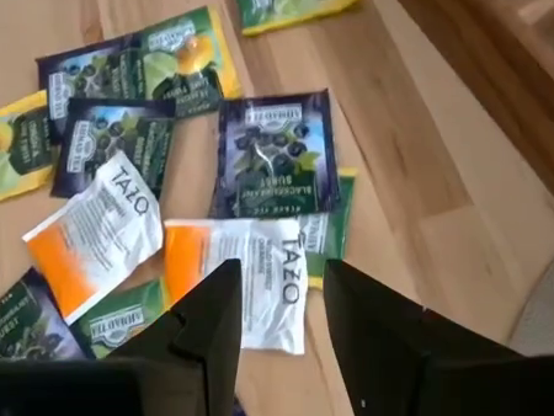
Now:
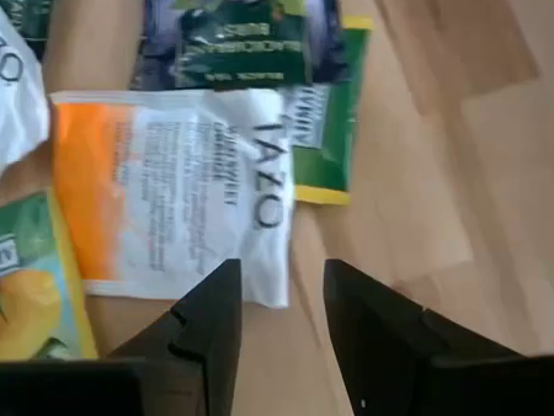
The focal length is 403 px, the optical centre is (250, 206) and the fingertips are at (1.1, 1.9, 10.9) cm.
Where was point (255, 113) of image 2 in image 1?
[283, 233]
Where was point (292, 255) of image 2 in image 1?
[306, 320]
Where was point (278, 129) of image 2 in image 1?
[297, 243]
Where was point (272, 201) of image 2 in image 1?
[293, 287]
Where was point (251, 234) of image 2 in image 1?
[280, 307]
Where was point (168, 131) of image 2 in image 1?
[231, 243]
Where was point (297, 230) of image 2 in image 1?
[309, 306]
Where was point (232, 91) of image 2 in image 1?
[269, 220]
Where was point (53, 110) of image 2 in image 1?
[165, 230]
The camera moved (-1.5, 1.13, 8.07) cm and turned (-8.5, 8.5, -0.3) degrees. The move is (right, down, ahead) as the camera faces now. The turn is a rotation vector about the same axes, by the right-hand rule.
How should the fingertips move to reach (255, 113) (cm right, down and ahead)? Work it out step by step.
In image 1: (283, 233)
Lens distortion: small
With the camera's turn undone = (283, 233) rotated by (8.5, -8.5, 0.3) degrees = (223, 173)
Parallax in y = 173 - 113 = 60 px
Pixels from centre = 173 - 206 = -33 px
Depth = (focal length · move down - pixels from centre · move ahead) / parallax = (403 · 1.13 - (-33) · 8.07) / 60 = (455.39 - (-266.31)) / 60 = 721.7 / 60 = 12.0 cm
Right of the camera = (x - centre x) · depth / focal length = (255 - 250) · 12.0 / 403 = 0.1 cm
Down from the camera = (y - centre y) · depth / focal length = (113 - 206) · 12.0 / 403 = -2.8 cm
From the fingertips = (right, down, depth) - fingertips = (0.1, -2.8, 12.0) - (1.1, 1.9, 10.9) = (-1.0, -4.7, 1.1) cm
Between the fingers? no
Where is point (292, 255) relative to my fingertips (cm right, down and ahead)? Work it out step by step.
In image 1: (306, 320)
Lens distortion: small
With the camera's turn undone = (306, 320) rotated by (8.5, -8.5, 0.3) degrees = (245, 257)
Parallax in x = 245 - 292 = -47 px
Pixels from centre = 245 - 250 = -5 px
Depth = (focal length · move right - pixels from centre · move ahead) / parallax = (403 · (-1.5) - (-5) · 8.07) / (-47) = (-604.5 - (-40.35)) / (-47) = -564.15 / (-47) = 12.0 cm
Right of the camera = (x - centre x) · depth / focal length = (292 - 250) · 12.0 / 403 = 1.3 cm
Down from the camera = (y - centre y) · depth / focal length = (255 - 206) · 12.0 / 403 = 1.5 cm
From the fingertips = (right, down, depth) - fingertips = (1.3, 1.5, 12.0) - (1.1, 1.9, 10.9) = (0.2, -0.4, 1.1) cm
Between the fingers? maybe
